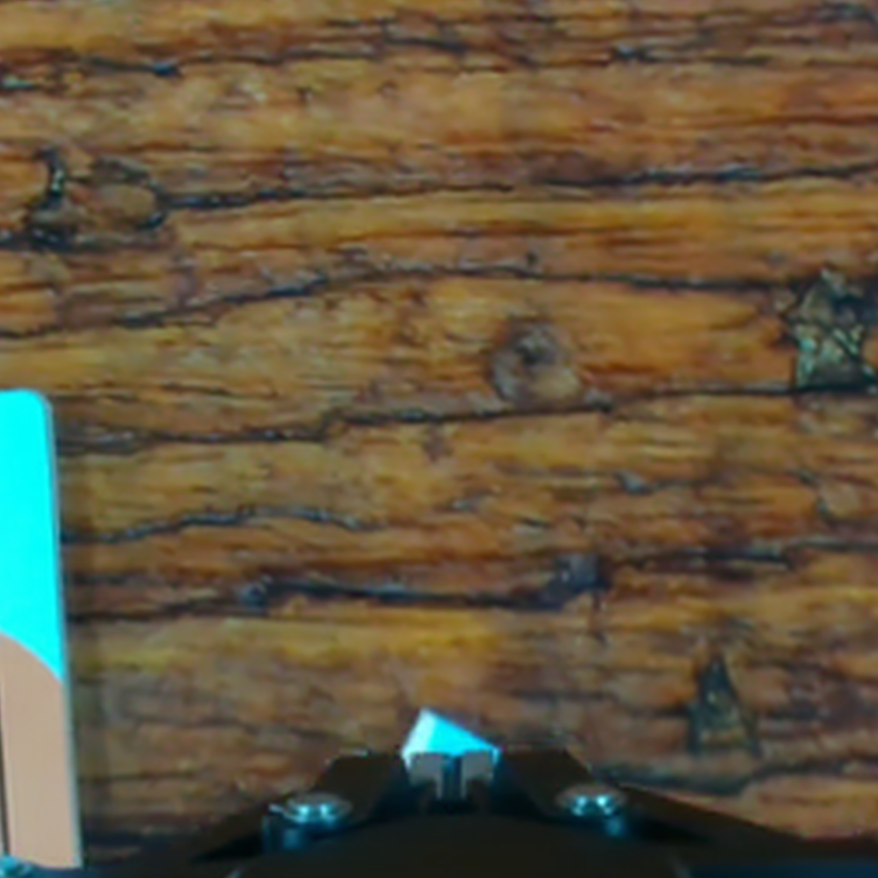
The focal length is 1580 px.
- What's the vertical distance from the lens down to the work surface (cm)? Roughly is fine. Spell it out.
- thirty-one centimetres
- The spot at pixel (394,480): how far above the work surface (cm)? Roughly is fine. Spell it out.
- zero centimetres
